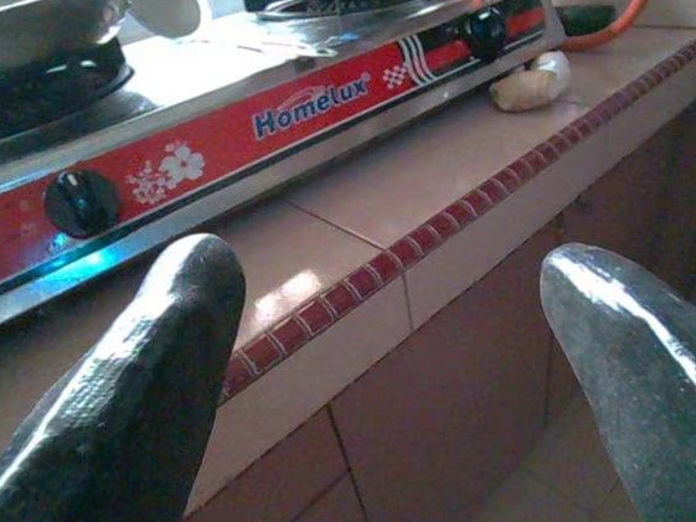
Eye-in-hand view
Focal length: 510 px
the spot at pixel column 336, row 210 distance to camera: 14.8 in
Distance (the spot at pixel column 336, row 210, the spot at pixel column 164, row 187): 4.7 in
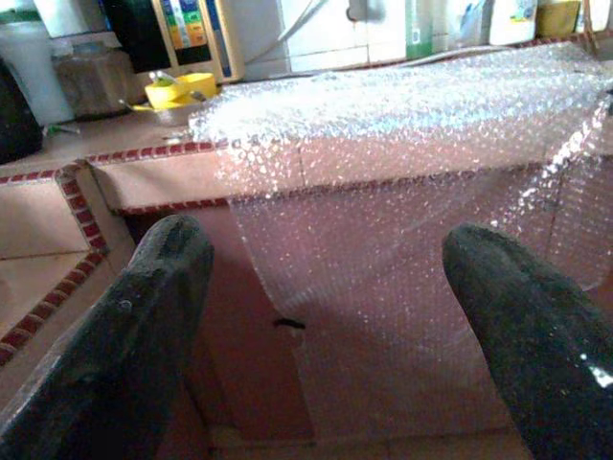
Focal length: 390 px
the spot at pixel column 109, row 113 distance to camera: 28.7 in
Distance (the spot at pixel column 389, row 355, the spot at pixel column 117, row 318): 24.4 in
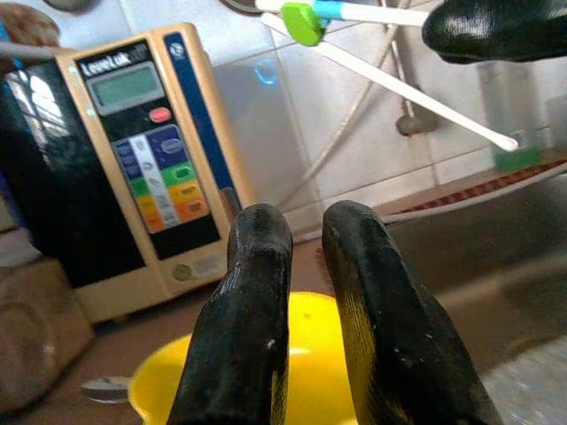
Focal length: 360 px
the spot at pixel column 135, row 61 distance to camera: 13.6 in
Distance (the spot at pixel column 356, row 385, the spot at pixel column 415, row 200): 19.3 in
